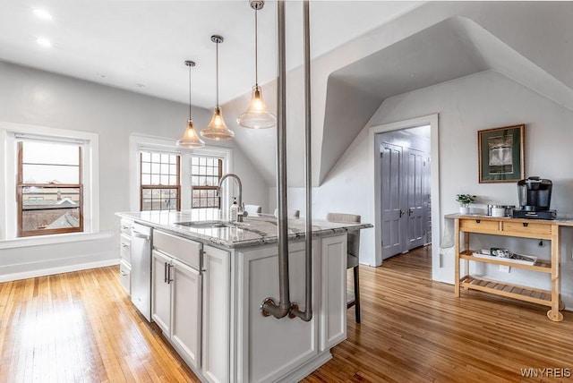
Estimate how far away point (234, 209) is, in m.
2.380
